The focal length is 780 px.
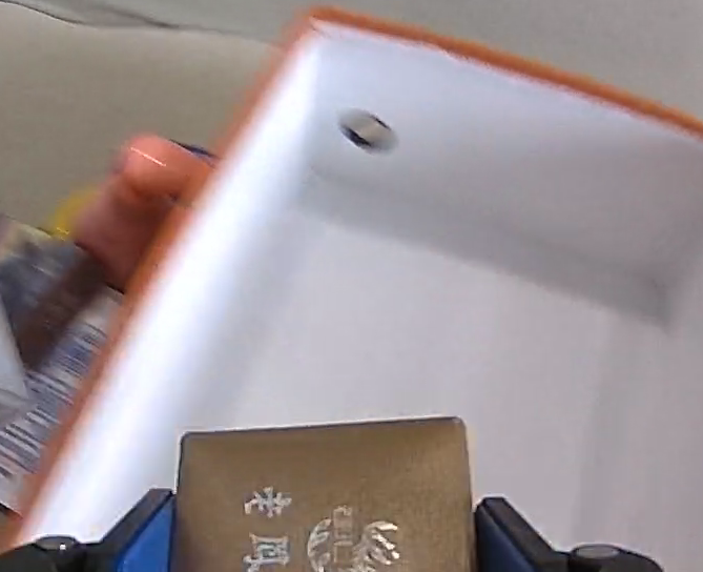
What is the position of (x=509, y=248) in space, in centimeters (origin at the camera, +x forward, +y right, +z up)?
(41.6, 8.4, 2.0)

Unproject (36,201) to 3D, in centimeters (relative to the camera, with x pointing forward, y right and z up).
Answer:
(45.2, -19.2, 5.3)

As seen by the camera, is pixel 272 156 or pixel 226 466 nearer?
pixel 226 466

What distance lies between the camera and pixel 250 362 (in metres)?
0.38

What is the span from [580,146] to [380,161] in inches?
4.00

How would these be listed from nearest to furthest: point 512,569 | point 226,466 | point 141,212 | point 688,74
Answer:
point 512,569 → point 226,466 → point 141,212 → point 688,74

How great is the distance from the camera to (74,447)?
9.94 inches

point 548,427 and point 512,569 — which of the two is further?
point 548,427

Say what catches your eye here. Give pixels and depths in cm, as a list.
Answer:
- gold carton (323,563): 12.0 cm

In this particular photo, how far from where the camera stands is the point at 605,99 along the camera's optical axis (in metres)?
0.34

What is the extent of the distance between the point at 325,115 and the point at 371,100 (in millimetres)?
27

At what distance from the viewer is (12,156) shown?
0.48 metres

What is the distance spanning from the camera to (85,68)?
0.53 m

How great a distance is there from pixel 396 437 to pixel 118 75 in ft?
1.52

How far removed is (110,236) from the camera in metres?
0.33

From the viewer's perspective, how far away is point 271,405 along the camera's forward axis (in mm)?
370

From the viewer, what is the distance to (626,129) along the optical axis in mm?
343

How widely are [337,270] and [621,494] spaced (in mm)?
184
